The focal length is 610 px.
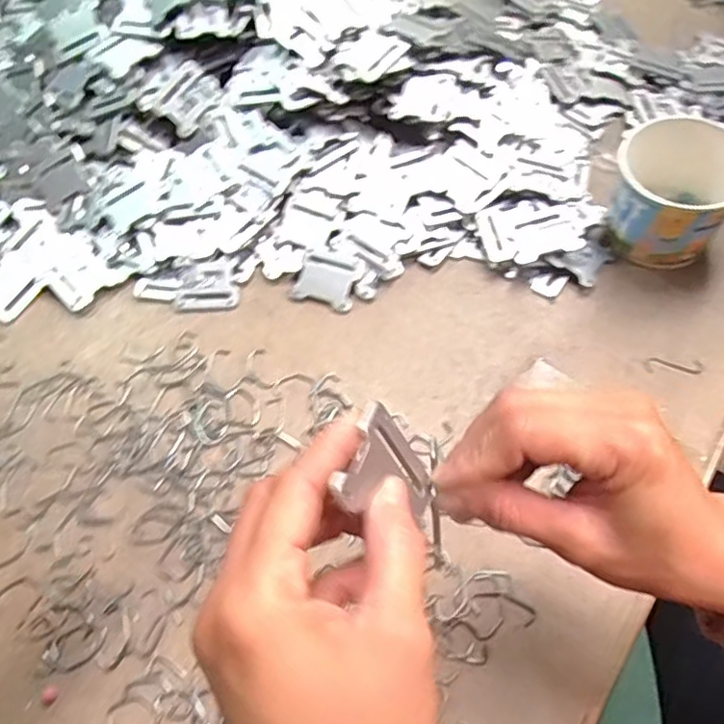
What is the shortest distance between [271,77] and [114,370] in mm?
275

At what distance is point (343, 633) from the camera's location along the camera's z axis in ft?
0.56

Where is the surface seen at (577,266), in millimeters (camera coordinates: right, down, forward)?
(166, -74, 472)

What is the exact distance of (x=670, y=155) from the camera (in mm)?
474

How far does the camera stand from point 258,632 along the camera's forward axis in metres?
0.16

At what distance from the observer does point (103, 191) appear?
520mm

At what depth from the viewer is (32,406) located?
454 mm

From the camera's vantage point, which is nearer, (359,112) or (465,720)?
(465,720)

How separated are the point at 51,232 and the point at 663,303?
0.50m

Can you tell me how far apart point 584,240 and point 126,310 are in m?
0.36

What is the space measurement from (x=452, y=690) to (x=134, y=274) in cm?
38.5

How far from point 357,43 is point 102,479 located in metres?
0.39

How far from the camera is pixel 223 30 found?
52.5 cm

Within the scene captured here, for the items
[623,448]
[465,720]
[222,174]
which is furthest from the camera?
[222,174]

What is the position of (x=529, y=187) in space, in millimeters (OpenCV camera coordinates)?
(134, -141, 491)

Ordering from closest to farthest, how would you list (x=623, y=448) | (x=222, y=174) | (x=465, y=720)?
1. (x=623, y=448)
2. (x=465, y=720)
3. (x=222, y=174)

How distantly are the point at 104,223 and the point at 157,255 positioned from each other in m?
0.06

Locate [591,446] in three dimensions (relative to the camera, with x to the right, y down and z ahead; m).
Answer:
(0.080, 0.029, 0.213)

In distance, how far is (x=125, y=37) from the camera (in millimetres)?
527

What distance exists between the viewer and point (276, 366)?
1.503 feet

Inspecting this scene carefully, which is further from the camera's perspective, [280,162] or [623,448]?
[280,162]

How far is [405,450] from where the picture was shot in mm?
233

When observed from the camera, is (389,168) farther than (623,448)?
Yes
